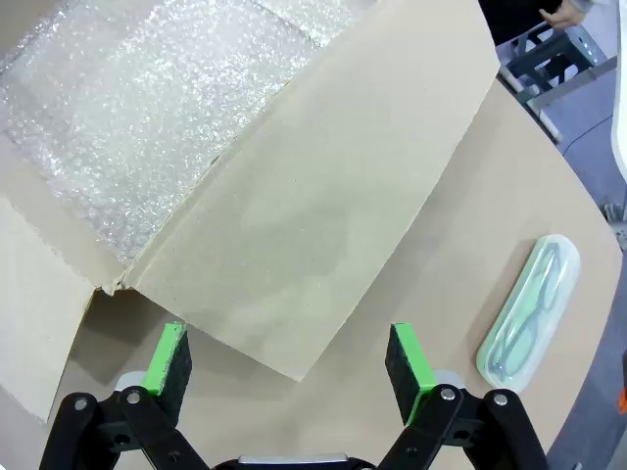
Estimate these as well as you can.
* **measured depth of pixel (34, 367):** 132 mm
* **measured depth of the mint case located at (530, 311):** 271 mm
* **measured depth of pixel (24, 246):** 114 mm
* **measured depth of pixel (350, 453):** 244 mm
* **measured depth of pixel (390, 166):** 213 mm
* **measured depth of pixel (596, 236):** 348 mm
